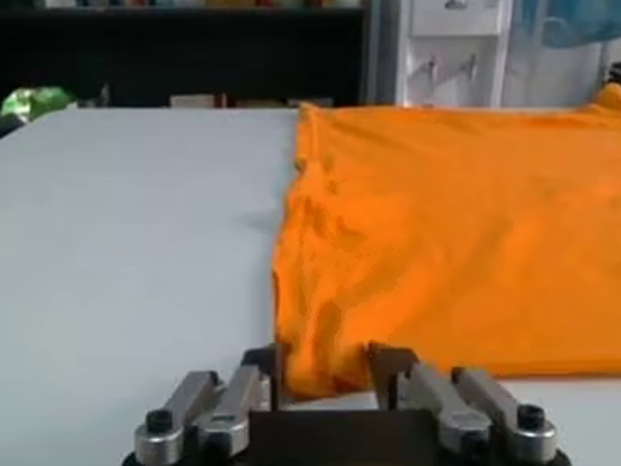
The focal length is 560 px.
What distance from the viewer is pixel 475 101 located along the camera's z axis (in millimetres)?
1568

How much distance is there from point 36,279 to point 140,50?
1656 mm

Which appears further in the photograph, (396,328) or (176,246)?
(176,246)

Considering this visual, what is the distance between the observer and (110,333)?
0.251 meters

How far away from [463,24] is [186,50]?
860 mm

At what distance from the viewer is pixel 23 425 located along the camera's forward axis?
0.200 m

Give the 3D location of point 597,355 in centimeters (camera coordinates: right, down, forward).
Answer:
(12.0, 5.1, 23.7)

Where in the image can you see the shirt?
(568, 229)

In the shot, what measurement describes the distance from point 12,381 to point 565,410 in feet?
0.705

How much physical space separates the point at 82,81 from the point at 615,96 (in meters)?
1.650

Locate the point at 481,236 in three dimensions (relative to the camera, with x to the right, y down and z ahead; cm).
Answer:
(10.3, 0.2, 34.3)

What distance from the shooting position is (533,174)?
17.31 inches

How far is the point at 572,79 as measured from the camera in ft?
6.215

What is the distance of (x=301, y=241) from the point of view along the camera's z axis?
0.324m

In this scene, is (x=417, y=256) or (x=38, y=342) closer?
(x=38, y=342)

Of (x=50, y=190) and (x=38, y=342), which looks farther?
(x=50, y=190)

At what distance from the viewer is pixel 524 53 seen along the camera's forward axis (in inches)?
62.57

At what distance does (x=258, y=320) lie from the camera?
0.861 feet
